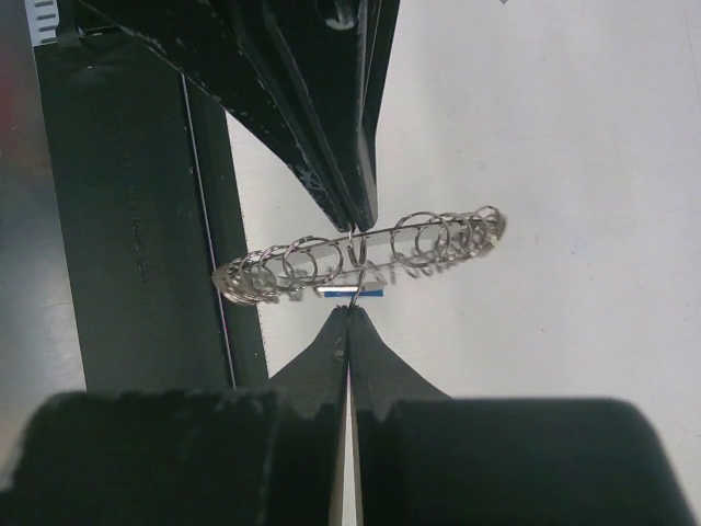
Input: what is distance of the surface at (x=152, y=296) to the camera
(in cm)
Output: 39.3cm
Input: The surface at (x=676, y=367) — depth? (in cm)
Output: 39.9cm
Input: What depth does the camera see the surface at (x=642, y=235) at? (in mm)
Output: 400mm
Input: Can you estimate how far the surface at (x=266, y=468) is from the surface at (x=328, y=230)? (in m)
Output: 0.369m
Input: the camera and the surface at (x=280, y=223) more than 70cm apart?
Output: no
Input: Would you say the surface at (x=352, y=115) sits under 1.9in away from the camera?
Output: no
